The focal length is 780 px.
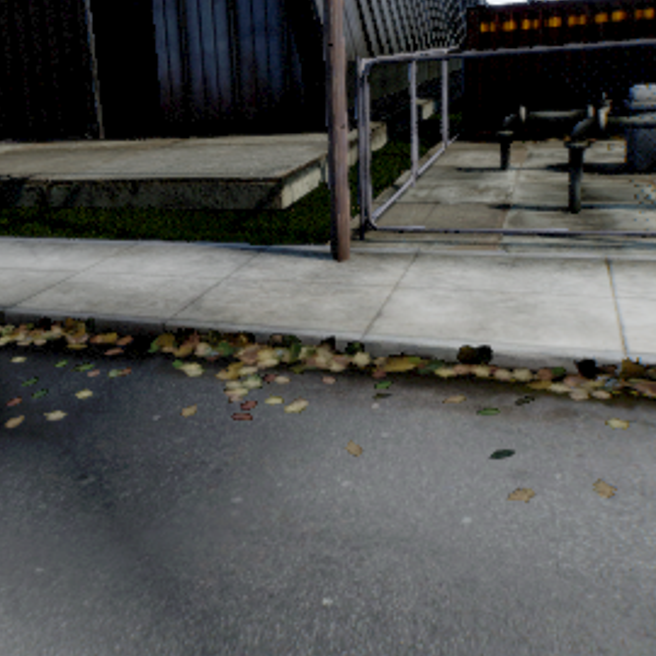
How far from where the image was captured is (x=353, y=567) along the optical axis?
411cm

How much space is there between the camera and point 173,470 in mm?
4980

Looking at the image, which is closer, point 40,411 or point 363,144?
point 40,411

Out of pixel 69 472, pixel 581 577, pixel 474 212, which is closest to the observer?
pixel 581 577

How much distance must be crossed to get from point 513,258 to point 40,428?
5.40 m

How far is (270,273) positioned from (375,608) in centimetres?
512

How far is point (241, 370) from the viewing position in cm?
644

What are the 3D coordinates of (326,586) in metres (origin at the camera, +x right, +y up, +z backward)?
(-0.04, -1.24, -3.97)

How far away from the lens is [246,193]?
1196cm

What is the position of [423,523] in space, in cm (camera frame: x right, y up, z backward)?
(48, -104, -447)

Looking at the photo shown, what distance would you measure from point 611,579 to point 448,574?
743 millimetres

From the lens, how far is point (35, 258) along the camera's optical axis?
951 centimetres

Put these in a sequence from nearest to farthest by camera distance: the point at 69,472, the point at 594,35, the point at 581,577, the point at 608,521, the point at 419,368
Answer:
the point at 581,577 → the point at 608,521 → the point at 69,472 → the point at 419,368 → the point at 594,35

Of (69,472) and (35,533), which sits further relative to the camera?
(69,472)

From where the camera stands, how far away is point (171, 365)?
6.61 metres

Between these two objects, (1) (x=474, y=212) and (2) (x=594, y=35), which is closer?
(1) (x=474, y=212)

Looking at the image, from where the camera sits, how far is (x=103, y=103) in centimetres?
1879

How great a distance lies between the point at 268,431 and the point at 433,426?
1.12 meters

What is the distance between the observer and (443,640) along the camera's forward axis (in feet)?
12.0

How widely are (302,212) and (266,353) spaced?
522cm

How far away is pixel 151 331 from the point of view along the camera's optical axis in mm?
7100

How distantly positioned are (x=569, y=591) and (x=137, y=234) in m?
7.95

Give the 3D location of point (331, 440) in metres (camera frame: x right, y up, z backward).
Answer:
(-0.02, -0.73, -5.35)
